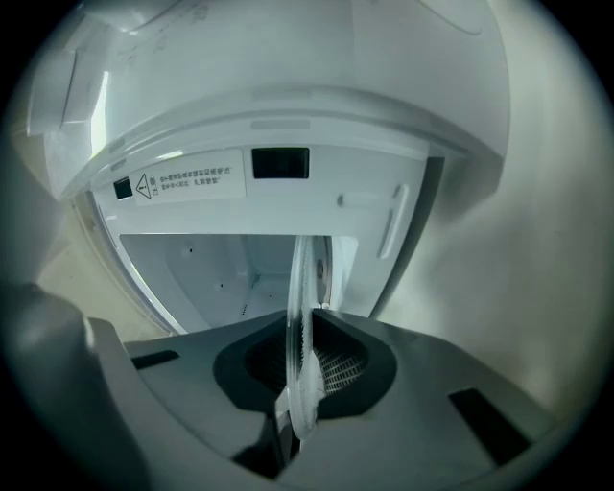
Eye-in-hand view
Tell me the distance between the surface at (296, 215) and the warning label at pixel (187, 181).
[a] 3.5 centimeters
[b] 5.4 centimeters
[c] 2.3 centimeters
b
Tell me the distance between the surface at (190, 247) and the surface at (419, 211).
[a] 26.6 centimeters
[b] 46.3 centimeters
a
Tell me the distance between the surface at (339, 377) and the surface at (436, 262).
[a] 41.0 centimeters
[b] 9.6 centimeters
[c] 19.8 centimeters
b
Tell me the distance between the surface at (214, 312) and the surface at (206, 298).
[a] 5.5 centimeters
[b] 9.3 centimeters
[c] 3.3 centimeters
c
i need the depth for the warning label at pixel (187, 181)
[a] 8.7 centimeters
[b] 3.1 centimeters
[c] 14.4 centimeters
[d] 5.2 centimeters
d
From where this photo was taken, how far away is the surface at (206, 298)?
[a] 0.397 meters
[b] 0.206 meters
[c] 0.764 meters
b
